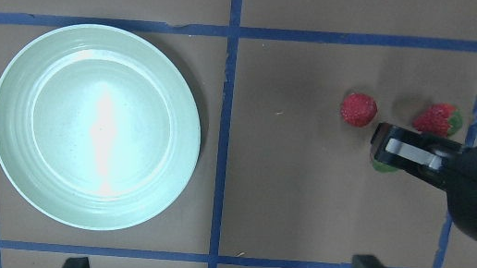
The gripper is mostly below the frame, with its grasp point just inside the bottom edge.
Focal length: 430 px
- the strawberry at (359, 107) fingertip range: 278 millimeters.
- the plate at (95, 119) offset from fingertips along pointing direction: 265 millimeters.
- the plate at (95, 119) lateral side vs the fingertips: Left.
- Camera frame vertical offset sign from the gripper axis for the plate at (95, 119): Up.
